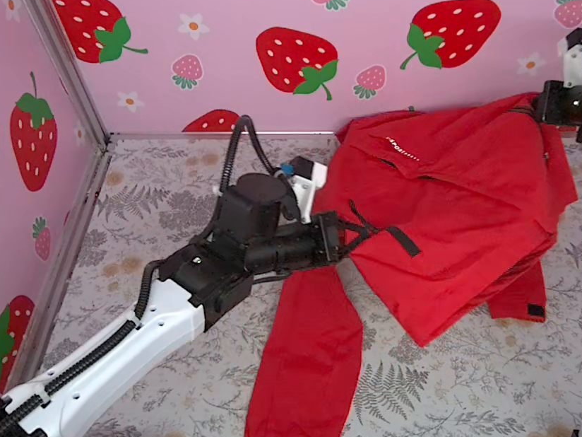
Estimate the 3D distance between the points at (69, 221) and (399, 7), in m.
0.833
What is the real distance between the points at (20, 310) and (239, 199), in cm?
63.6
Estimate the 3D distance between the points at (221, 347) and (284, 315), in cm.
12.8
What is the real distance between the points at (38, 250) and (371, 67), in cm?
77.7
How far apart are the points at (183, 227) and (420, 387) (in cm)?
55.9
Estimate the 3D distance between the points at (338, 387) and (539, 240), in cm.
40.0
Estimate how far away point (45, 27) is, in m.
0.998
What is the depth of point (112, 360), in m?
0.463
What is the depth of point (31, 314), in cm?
98.3
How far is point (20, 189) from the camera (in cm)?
96.5
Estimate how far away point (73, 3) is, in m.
1.001
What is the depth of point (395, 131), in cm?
106.2
